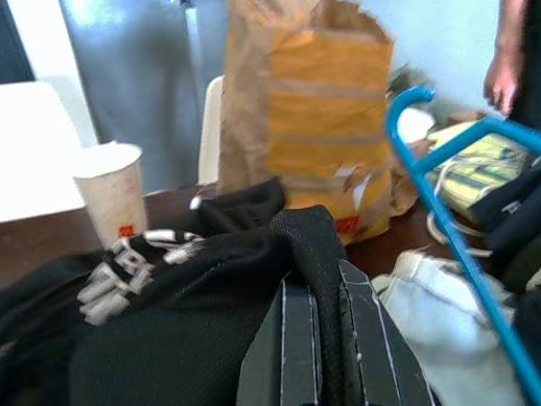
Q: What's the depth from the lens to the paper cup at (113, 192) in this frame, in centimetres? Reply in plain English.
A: The range from the camera to the paper cup at (113, 192) is 48.8cm.
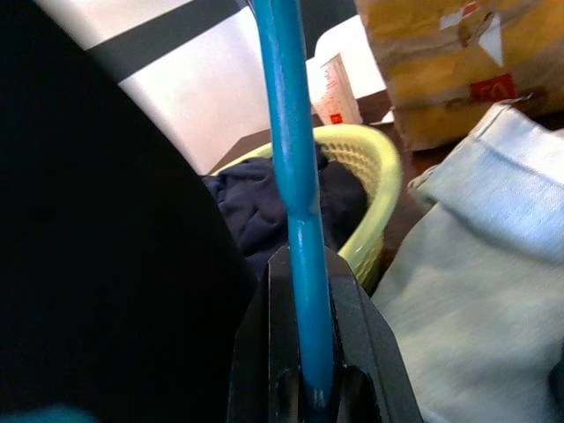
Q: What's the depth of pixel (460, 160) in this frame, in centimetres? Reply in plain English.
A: The range from the camera to pixel (460, 160) is 23.8cm.
